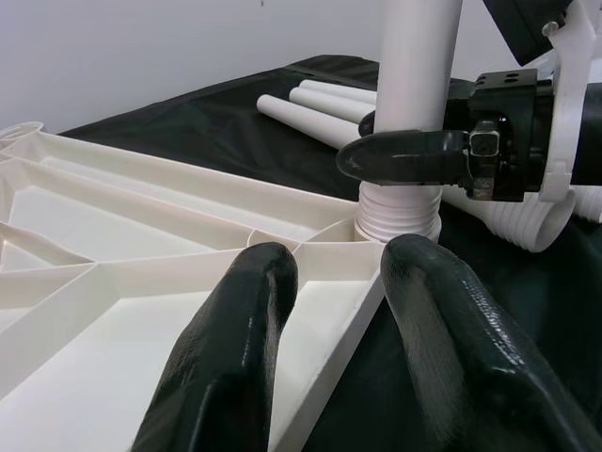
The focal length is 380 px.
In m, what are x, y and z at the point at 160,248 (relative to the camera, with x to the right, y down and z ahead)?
(-0.096, 0.012, 0.245)

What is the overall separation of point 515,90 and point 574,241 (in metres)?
0.128

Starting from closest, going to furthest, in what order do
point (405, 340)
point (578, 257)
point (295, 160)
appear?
point (405, 340), point (578, 257), point (295, 160)

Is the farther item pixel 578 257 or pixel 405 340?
pixel 578 257

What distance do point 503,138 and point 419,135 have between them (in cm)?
3.6

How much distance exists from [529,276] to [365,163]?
0.120 metres

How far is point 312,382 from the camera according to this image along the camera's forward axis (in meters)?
0.142

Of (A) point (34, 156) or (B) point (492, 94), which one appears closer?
(B) point (492, 94)

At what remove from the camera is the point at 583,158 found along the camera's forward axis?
151 mm

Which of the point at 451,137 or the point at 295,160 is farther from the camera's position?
the point at 295,160

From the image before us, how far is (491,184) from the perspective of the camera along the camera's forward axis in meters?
0.166

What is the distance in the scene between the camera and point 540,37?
0.503ft

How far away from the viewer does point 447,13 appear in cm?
16.2

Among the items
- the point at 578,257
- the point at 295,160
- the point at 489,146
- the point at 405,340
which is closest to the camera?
the point at 405,340

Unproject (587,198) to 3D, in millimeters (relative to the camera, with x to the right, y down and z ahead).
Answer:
(183, -21, 240)

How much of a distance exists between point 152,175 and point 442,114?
9.70 inches

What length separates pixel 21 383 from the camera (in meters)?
0.173

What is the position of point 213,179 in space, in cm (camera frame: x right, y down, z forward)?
(-7.1, -3.9, 28.8)

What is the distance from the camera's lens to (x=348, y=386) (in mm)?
160

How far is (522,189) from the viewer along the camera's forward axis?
0.170 metres

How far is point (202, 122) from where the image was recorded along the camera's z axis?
45.9 centimetres

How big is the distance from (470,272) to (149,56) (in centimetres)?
61.2

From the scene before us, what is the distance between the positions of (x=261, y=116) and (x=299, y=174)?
16.7 centimetres
